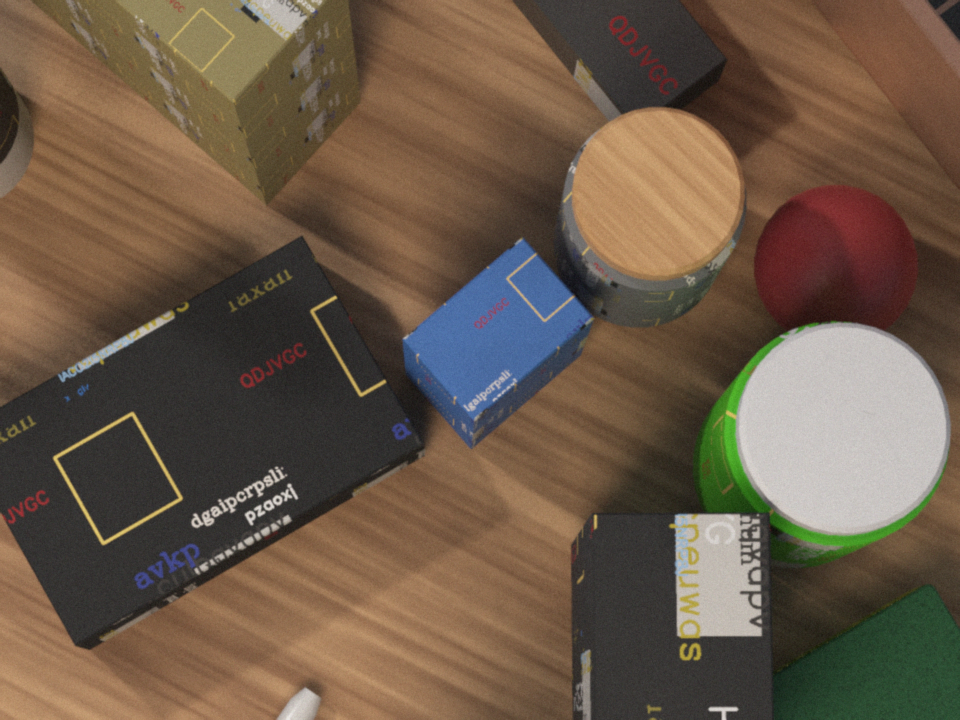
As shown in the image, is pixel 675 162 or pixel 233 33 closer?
pixel 233 33

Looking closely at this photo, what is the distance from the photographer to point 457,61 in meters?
1.112

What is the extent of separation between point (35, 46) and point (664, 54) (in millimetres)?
268

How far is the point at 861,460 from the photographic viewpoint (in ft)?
3.084

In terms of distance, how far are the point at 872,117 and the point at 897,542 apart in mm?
182

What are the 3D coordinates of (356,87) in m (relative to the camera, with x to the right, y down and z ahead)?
(-0.051, -0.113, 1.079)

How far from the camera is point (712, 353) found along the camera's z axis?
1095 millimetres

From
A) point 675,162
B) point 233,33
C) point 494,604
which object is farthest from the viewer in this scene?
point 494,604

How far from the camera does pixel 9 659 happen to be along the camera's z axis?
1072mm

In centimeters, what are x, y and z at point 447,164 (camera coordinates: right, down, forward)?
(-1.4, -8.3, 110.5)

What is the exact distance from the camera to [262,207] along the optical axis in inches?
43.36

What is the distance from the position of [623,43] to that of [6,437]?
29.9 cm

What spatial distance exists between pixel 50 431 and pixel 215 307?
0.082m

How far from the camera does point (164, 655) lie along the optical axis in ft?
3.521

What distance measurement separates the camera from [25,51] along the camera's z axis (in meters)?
1.110

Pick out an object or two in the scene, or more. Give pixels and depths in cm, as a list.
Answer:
- ball (835,260): 103.4 cm
- jar (649,216): 98.6 cm

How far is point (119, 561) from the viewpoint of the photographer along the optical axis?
1.034m

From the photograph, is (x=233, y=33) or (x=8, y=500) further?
(x=8, y=500)
